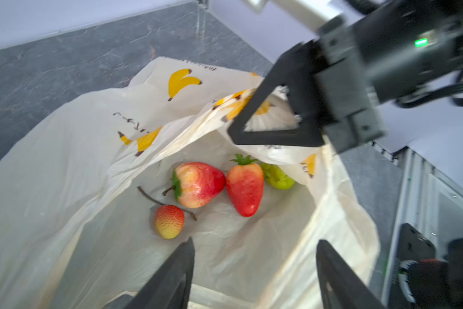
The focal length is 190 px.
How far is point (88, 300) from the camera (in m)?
0.208
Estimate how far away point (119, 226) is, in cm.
24.8
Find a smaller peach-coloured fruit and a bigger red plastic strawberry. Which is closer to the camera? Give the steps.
Smaller peach-coloured fruit: at (170, 214), depth ≈ 24.3 cm
Bigger red plastic strawberry: at (244, 177), depth ≈ 28.2 cm
Depths: 24.3 < 28.2
Answer: smaller peach-coloured fruit
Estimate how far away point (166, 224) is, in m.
0.238
